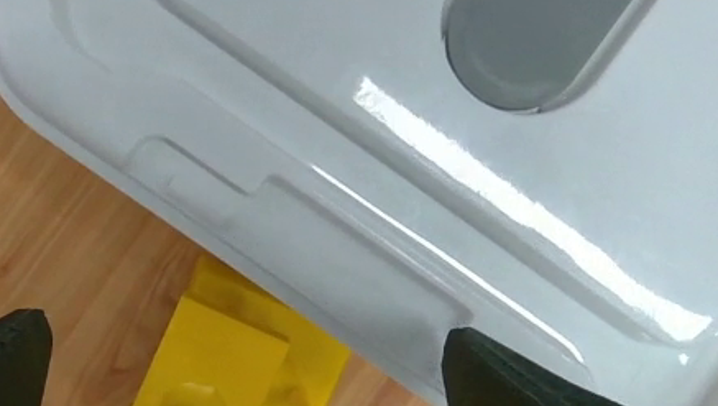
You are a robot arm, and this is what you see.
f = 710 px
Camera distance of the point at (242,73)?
15.3 centimetres
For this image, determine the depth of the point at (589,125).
16.2 centimetres
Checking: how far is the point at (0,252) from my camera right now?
29.7 centimetres
